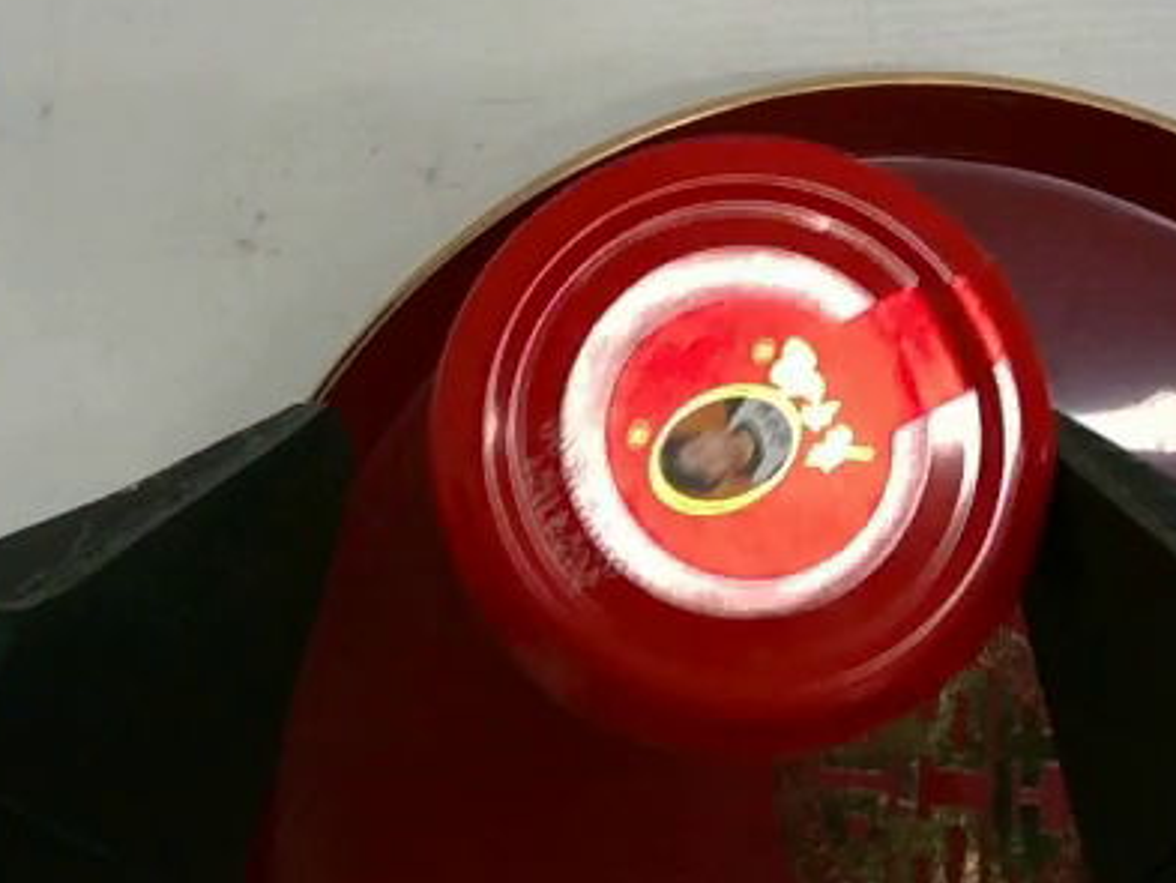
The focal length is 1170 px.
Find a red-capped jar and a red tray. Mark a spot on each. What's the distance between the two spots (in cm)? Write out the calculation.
Red-capped jar: pixel (740, 405), depth ≈ 12.2 cm
Red tray: pixel (468, 842), depth ≈ 23.3 cm
Offset across the image ≈ 11.0 cm
Depth offset = 23.3 - 12.2 = 11.1 cm
Distance = √(offset across the image² + depth offset²) = √(11.0² + 11.1²) = 15.6 cm
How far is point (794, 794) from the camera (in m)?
0.239
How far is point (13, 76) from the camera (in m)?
0.272
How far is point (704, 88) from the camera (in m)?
0.281
